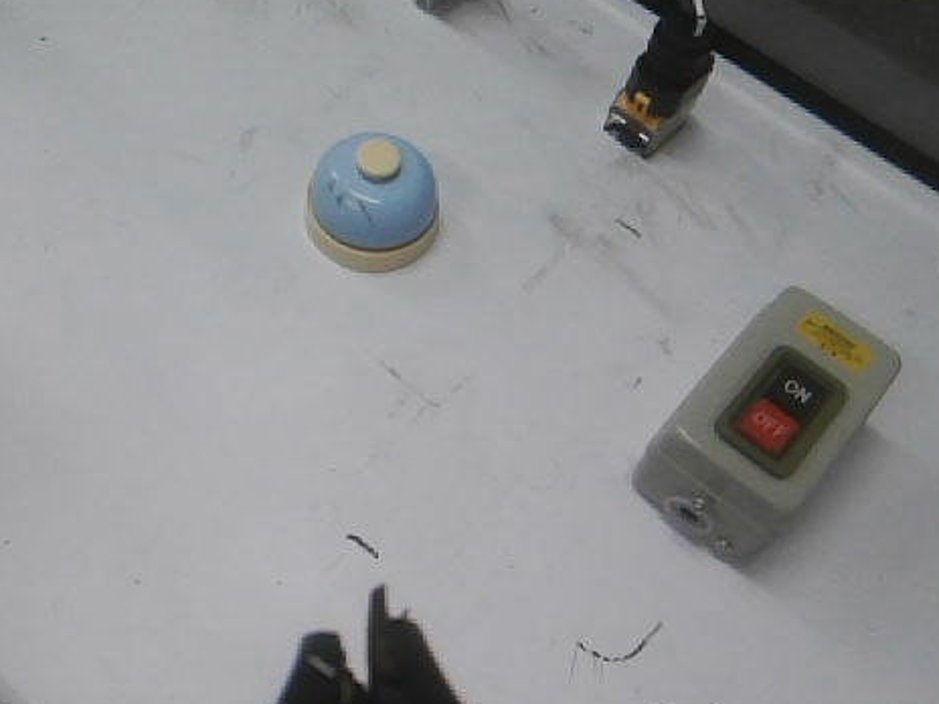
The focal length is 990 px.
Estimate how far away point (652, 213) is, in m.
0.486
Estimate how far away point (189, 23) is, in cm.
52.1
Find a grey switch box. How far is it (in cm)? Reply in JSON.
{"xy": [731, 466], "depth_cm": 36.9}
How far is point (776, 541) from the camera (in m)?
0.412
